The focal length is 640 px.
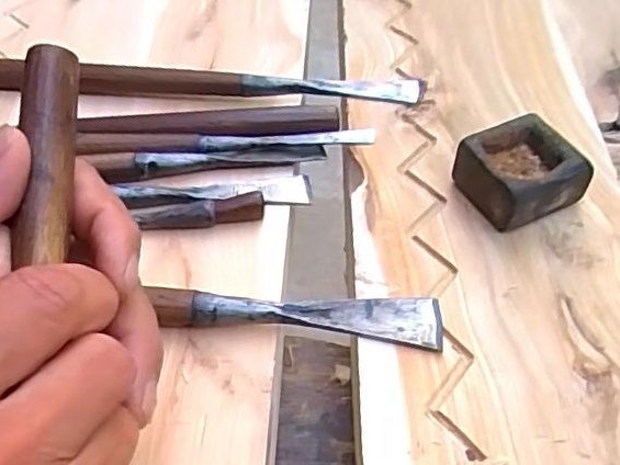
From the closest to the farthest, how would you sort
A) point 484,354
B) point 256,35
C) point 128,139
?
point 484,354
point 128,139
point 256,35

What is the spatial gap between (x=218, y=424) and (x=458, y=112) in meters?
0.222

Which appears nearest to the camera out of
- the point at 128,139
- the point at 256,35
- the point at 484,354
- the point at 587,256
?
the point at 484,354

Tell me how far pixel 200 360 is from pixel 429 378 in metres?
0.097

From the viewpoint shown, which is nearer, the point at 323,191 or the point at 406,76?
the point at 406,76

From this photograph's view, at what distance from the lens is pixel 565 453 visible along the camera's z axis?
24.3cm

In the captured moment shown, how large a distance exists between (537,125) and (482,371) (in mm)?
129

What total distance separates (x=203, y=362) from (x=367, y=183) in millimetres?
125

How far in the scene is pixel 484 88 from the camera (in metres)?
0.382

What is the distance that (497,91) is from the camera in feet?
1.240

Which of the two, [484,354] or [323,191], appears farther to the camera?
[323,191]

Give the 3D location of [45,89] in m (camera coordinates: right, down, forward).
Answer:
(-0.083, -0.045, 0.202)

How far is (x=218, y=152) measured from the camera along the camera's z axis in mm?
352

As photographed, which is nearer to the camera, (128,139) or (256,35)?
(128,139)

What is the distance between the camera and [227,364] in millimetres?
276

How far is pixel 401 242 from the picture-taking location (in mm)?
310

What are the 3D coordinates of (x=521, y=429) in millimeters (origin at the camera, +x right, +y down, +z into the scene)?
(82, 76, 248)

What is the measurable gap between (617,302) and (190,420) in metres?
0.191

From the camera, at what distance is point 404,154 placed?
351 millimetres

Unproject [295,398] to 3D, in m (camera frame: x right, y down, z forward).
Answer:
(-0.007, 0.086, 0.333)

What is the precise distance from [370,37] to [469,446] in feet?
0.908

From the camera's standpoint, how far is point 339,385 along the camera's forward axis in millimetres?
337

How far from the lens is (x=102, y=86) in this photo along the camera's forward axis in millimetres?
396
